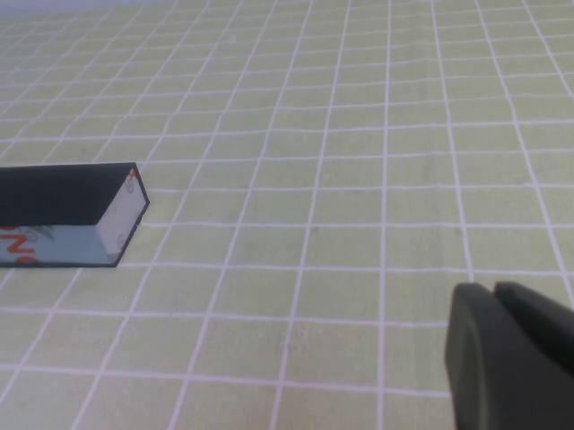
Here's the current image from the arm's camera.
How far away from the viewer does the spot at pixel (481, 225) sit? 35.9 cm
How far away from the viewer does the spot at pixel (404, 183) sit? 40.4 cm
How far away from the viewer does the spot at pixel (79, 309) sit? 34.4 cm
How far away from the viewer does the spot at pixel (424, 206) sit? 38.1 cm
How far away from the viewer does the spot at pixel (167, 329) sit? 32.2 cm
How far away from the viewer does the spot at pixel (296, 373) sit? 28.8 cm
